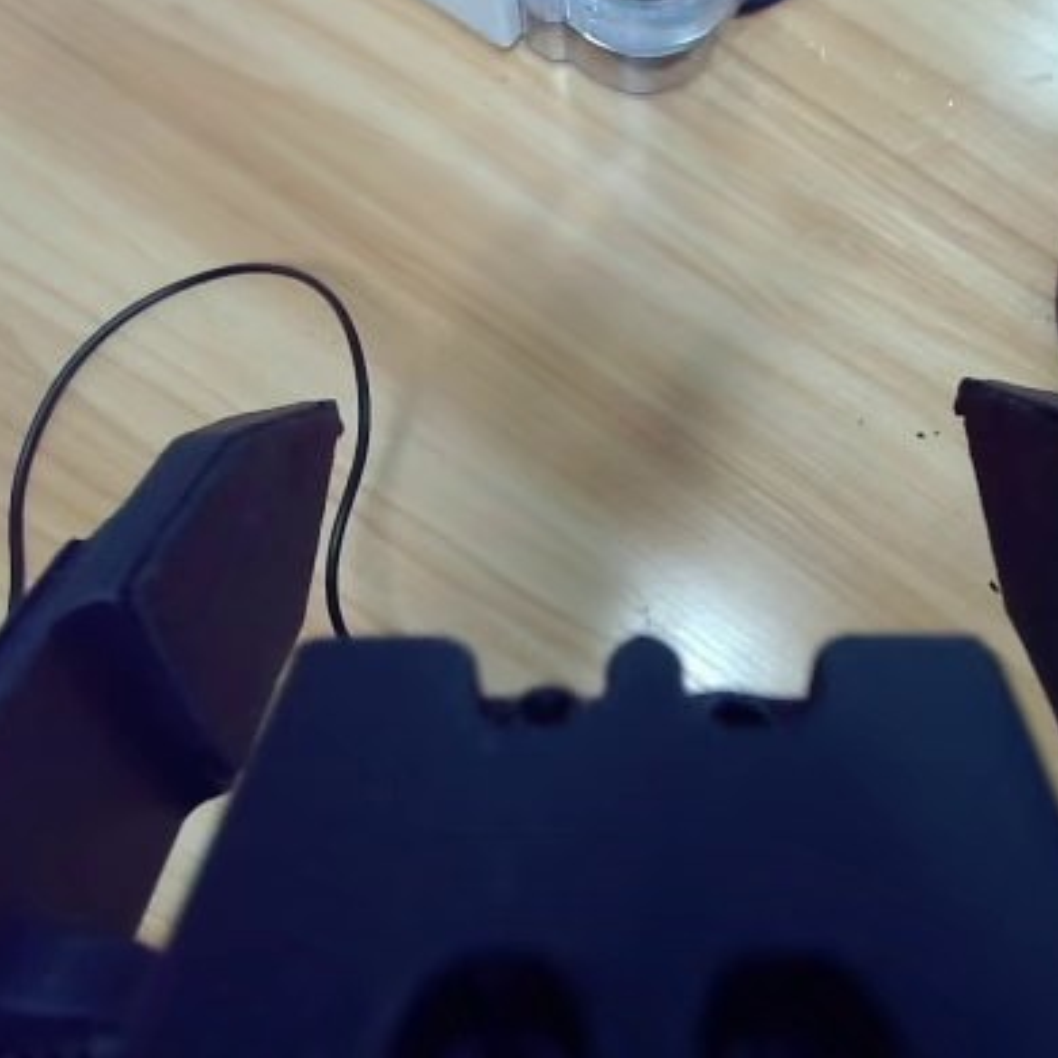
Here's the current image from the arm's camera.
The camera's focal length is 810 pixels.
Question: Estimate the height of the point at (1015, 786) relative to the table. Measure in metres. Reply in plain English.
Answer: The point at (1015, 786) is 0.249 m above the table.

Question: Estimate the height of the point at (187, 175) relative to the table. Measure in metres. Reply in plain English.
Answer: Measured up from the table, the point at (187, 175) is at 0.000 m.

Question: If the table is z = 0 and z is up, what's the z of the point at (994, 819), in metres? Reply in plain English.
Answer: Measured up from the table, the point at (994, 819) is at 0.250 m.

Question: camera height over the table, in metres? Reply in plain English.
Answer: The camera is 0.300 m above the table.

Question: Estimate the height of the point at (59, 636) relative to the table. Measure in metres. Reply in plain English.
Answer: Relative to the table, the height of the point at (59, 636) is 0.226 m.

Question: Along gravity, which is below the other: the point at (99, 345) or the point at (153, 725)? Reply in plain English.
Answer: The one that's lower is the point at (99, 345).

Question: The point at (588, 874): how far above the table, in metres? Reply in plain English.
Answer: The point at (588, 874) is 0.251 m above the table.

